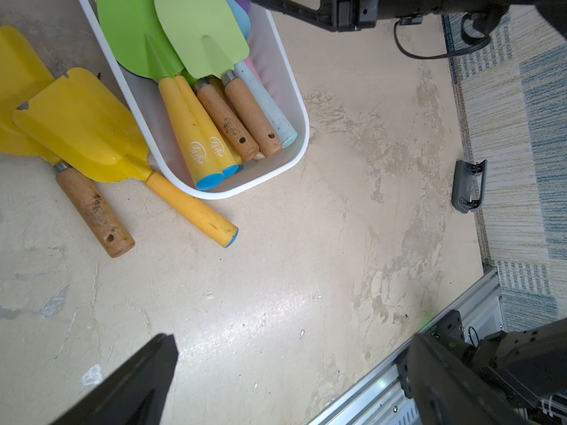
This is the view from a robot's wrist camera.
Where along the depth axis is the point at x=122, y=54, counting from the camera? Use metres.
0.218 metres.
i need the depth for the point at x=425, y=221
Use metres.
0.481 metres.
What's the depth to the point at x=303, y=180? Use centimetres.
34.8 centimetres.
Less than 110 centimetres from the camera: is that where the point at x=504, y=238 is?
Yes.
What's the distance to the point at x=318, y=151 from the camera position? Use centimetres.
36.2 centimetres.
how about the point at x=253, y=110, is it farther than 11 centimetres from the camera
Yes.
